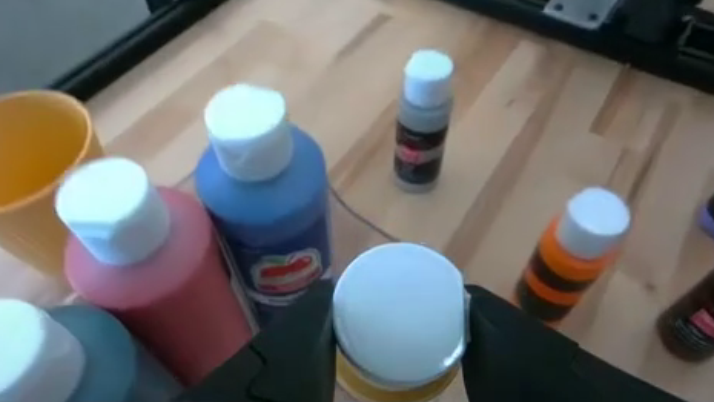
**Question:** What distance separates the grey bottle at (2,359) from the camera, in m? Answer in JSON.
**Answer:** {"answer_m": 0.116}

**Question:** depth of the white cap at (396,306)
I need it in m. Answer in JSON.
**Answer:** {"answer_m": 0.091}

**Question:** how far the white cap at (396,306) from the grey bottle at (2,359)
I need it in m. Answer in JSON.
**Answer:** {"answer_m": 0.098}

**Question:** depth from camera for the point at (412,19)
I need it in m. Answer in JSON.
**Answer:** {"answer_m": 0.476}

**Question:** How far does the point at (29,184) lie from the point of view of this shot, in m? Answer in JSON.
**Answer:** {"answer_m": 0.285}

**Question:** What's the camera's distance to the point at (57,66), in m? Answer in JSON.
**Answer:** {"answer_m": 1.798}

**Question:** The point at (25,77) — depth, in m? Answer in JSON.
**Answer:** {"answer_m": 1.768}

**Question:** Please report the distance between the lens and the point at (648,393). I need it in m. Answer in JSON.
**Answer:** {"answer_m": 0.061}

